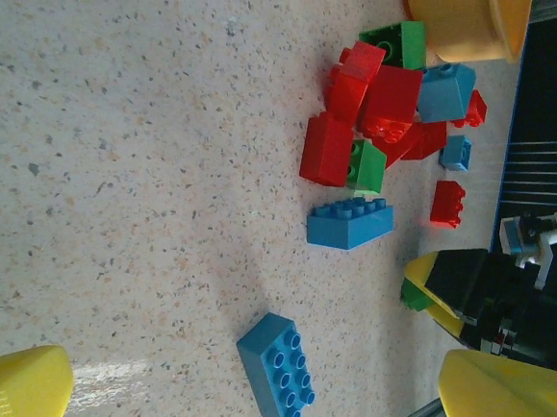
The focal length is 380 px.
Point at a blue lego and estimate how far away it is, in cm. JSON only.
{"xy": [269, 350], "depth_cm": 20.7}
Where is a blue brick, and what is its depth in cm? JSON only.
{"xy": [343, 225], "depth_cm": 23.0}
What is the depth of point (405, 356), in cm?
41.3
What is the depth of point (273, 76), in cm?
21.1
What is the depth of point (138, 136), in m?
0.157
